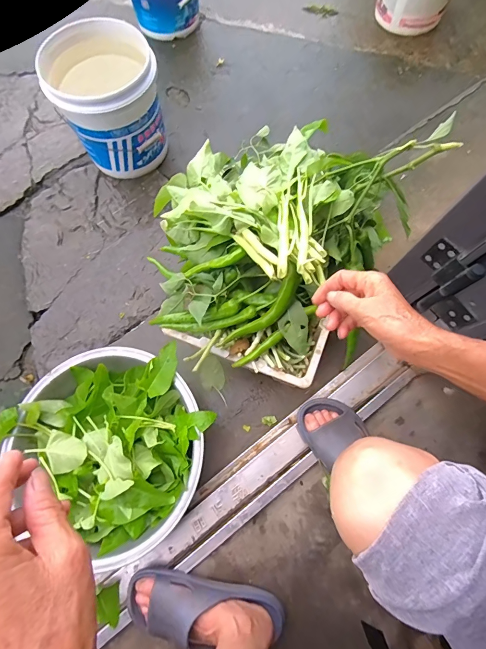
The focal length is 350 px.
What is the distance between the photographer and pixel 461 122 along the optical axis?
89.9 centimetres

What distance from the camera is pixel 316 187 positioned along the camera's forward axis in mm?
548

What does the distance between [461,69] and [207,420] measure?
1323 millimetres

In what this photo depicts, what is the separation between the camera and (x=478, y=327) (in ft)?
1.66

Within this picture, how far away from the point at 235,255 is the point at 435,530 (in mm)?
426

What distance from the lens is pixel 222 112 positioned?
1.09 metres

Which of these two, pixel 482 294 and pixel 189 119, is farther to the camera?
pixel 189 119

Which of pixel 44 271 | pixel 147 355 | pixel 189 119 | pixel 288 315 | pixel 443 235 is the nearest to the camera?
pixel 443 235

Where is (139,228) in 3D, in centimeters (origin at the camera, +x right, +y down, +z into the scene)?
(-27.4, -25.5, 93.0)

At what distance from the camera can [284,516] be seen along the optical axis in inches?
24.81

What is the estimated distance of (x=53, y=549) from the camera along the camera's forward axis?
19.5 cm

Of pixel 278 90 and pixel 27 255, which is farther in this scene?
pixel 278 90

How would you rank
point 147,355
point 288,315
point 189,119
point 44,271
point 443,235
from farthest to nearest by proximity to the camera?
point 189,119
point 44,271
point 147,355
point 288,315
point 443,235

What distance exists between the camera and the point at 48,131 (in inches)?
41.55

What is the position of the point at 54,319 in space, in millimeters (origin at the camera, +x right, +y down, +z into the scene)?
(-461, -11, 855)

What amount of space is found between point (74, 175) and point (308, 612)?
3.809 feet

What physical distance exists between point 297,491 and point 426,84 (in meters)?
1.26

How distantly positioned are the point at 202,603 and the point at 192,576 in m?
0.04

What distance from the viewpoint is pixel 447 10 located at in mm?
1106

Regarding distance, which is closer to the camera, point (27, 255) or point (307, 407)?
point (307, 407)

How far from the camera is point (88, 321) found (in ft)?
2.80

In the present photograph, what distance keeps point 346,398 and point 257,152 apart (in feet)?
1.79

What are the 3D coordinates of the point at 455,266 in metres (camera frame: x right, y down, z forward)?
(0.284, -0.077, 0.465)
